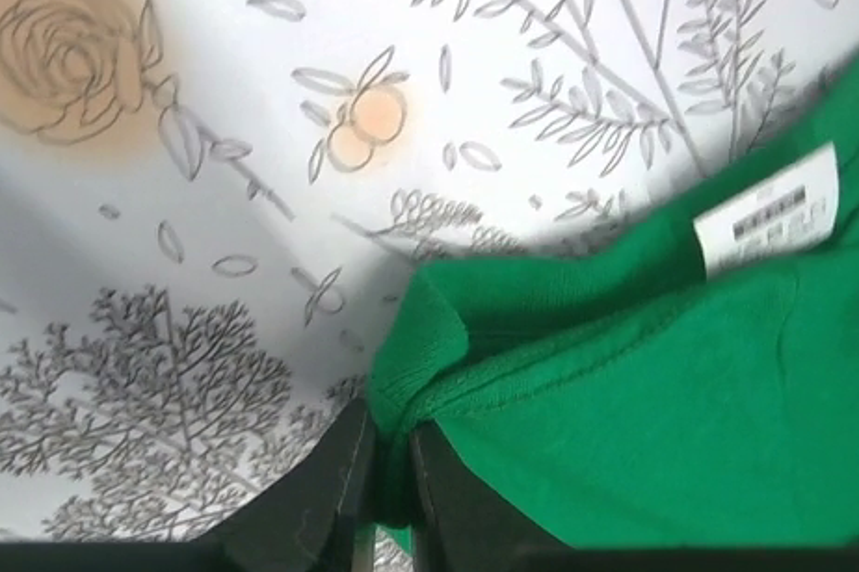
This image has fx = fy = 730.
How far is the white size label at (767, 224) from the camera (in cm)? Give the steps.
Real size ≈ 3.2 cm
Edge pixels: (704, 259), (836, 187)
Size in pixels = √((836 - 704)² + (259 - 187)²) = 150 px
Distance from the camera = focal length · real size / size in pixels = 730 · 3.2 / 150 = 15.6 cm
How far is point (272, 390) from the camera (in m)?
0.149
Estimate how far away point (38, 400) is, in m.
0.135
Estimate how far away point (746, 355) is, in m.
0.168
